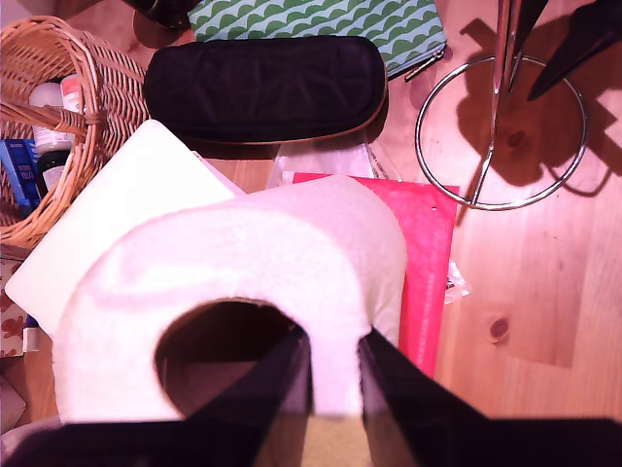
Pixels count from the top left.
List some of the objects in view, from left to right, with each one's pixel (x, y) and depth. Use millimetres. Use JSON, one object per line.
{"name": "blue box", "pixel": [18, 157], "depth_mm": 473}
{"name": "wicker basket", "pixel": [36, 50], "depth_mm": 441}
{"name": "white bottle", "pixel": [46, 140], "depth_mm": 473}
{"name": "white bottle", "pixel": [70, 86], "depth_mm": 454}
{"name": "clear plastic bag", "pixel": [351, 155], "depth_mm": 421}
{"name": "green patterned pouch", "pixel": [406, 33], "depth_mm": 399}
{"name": "red envelope", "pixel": [426, 217], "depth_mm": 390}
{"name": "clear plastic bag", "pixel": [457, 288], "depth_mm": 377}

